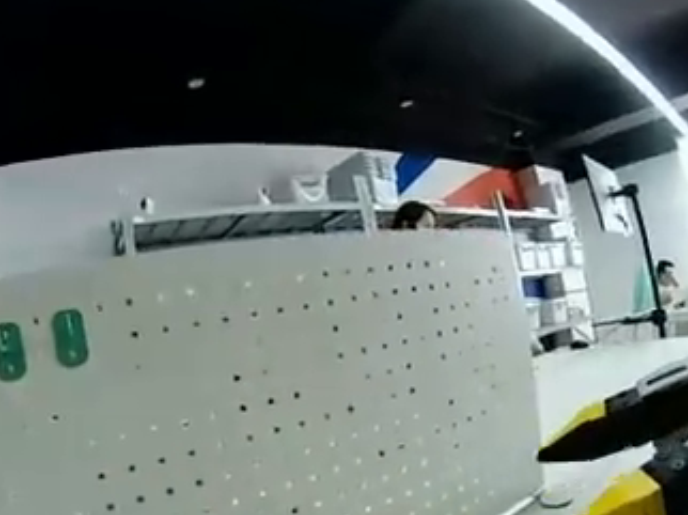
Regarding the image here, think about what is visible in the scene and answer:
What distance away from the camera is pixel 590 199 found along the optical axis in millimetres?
5213

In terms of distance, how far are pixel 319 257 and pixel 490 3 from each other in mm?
2975

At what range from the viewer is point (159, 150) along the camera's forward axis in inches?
117.23

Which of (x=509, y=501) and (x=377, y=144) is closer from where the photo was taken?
(x=509, y=501)

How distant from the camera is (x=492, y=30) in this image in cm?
287.4

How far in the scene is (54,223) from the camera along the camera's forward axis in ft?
8.212

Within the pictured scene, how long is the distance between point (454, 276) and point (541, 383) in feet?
3.131

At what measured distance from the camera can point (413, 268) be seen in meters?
0.480

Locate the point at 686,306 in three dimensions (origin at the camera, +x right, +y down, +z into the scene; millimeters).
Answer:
(2621, 194, 2722)

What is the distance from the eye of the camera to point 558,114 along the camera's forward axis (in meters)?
4.194

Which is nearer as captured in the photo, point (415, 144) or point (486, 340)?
point (486, 340)

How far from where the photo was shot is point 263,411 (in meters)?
0.359

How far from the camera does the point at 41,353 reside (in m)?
0.280

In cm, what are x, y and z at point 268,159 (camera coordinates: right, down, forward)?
(-56.4, -76.7, 338.7)

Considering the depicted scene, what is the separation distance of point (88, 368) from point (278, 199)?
3.104 meters

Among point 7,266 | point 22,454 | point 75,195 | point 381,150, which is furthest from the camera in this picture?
point 381,150

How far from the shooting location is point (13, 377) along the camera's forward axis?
264mm

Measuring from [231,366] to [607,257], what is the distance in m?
5.669

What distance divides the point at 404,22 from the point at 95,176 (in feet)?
7.376

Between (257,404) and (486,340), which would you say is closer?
(257,404)

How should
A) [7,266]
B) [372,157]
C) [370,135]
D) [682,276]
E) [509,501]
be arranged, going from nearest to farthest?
[509,501]
[7,266]
[372,157]
[370,135]
[682,276]

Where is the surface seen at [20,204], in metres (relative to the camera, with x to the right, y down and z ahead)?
(-2.080, -0.478, 2.411)

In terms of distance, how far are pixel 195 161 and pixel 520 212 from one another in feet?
9.799
